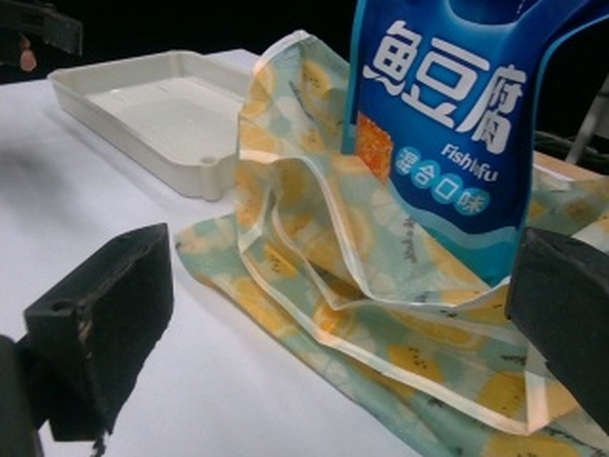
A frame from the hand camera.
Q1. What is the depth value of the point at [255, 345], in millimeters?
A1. It's roughly 243 mm from the lens.

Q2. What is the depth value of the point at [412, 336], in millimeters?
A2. It's roughly 215 mm from the lens.

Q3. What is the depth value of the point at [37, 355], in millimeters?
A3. It's roughly 62 mm from the lens.

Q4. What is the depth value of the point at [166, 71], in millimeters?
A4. It's roughly 610 mm from the lens.

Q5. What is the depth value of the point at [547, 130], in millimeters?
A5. It's roughly 2065 mm from the lens.

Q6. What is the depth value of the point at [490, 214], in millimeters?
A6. It's roughly 202 mm from the lens.

